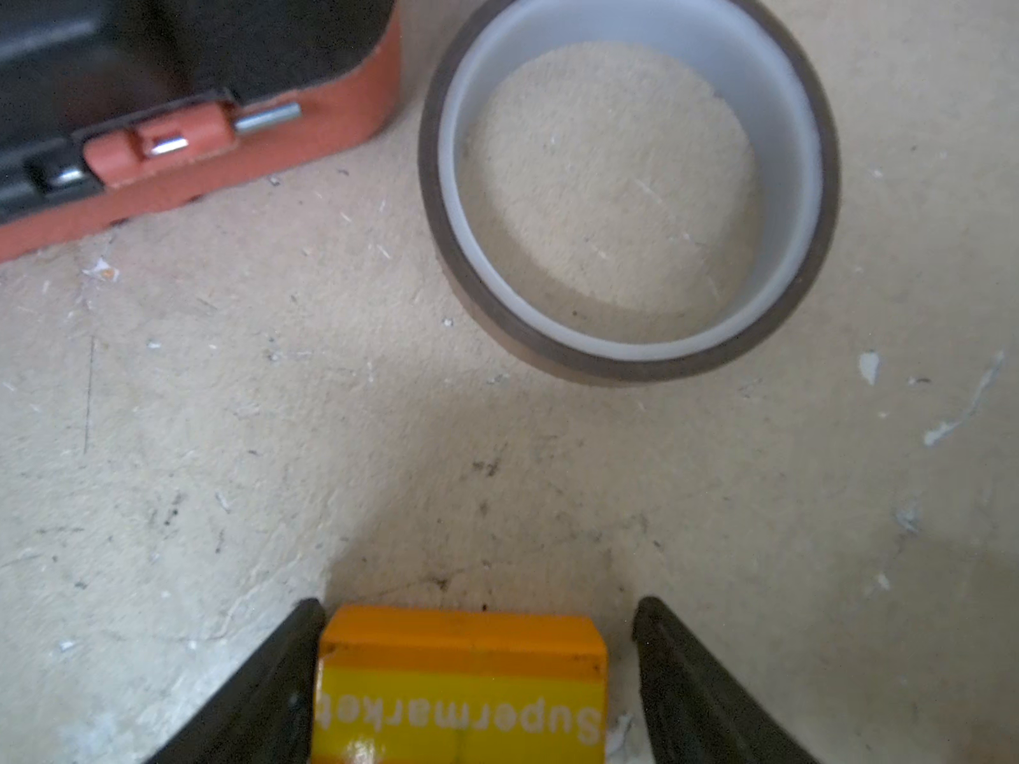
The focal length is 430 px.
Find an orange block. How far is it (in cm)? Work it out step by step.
Position in the image: (435, 688)
Edge pixels: (316, 685), (606, 685)
Apparent size = 606 - 316 = 290 px
Real size ~ 5.2 cm
Distance from the camera = focal length * real size / apparent size = 430 * 5.2 / 290 = 7.7 cm
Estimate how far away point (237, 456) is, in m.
0.10
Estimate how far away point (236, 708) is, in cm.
6.5
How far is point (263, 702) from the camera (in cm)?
7.0
